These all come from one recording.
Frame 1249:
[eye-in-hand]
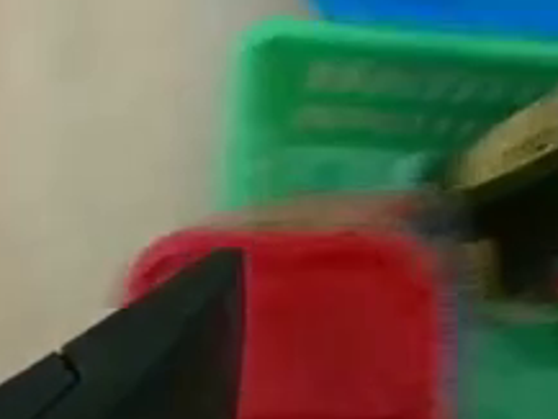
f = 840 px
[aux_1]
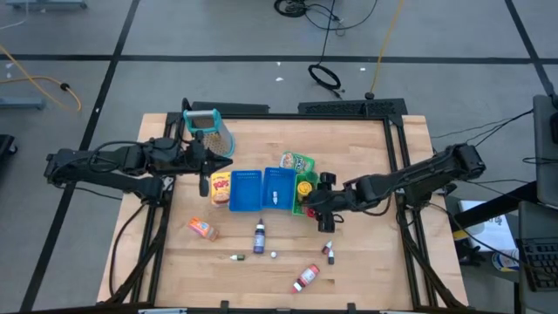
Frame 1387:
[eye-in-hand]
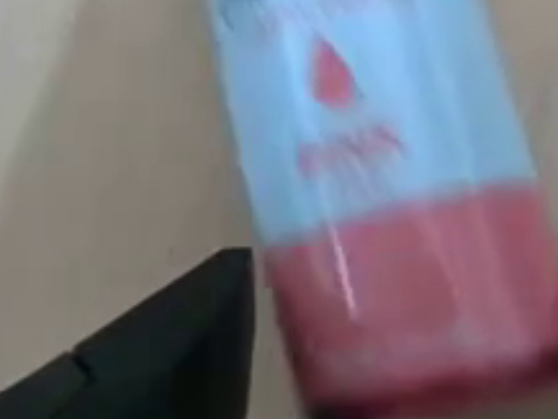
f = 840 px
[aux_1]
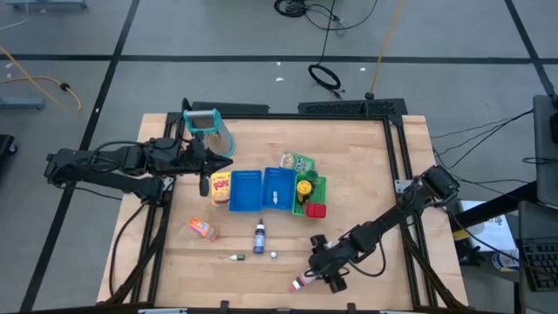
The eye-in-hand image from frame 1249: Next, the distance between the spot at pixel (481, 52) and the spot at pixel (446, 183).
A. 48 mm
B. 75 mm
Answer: A
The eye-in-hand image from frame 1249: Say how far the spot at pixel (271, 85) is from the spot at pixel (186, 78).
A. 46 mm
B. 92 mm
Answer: A
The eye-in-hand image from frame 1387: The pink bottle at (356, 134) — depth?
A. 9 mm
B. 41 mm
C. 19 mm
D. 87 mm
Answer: D
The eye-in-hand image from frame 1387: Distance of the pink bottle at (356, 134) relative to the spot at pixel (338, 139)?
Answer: 2 mm.
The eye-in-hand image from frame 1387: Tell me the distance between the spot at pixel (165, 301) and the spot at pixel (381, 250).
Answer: 23 mm.
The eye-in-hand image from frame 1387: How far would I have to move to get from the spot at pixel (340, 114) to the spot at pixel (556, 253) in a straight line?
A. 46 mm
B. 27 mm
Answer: B
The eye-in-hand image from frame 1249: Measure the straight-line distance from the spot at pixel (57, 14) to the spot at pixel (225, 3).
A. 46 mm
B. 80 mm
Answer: A
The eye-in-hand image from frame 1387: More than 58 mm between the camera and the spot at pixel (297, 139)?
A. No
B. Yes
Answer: B
